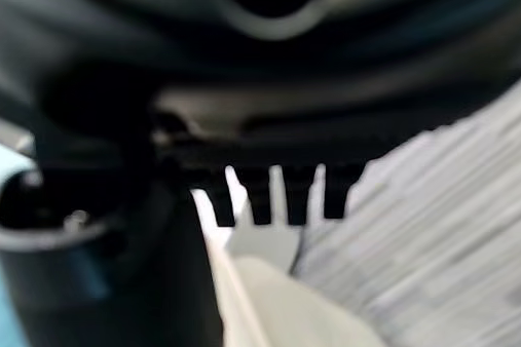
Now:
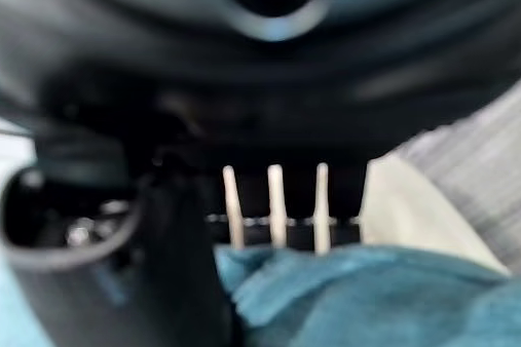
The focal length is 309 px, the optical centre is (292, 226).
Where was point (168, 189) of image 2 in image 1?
on the gripper
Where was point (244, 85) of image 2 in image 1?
on the gripper
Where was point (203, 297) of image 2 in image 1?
on the gripper
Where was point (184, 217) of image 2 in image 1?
on the gripper
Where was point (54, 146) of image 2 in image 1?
on the gripper
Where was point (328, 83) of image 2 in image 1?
on the gripper
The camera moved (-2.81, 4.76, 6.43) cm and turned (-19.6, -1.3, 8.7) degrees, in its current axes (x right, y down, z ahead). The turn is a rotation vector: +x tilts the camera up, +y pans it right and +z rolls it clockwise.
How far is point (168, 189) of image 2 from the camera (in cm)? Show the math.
Match in image 1: it moves with the camera, so can't triangulate
Depth ≈ 8.3 cm
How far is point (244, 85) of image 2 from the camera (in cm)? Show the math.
Match in image 1: it moves with the camera, so can't triangulate
Depth ≈ 5.7 cm
